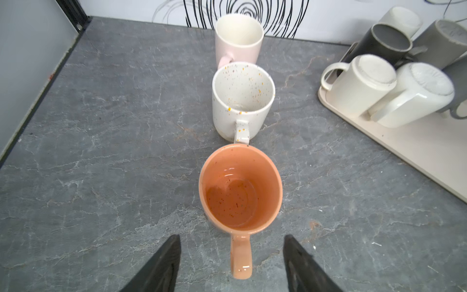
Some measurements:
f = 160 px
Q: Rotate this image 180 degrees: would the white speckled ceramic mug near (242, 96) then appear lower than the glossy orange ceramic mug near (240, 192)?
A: yes
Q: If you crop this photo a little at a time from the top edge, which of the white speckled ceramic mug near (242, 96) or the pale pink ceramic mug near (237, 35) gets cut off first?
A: the pale pink ceramic mug
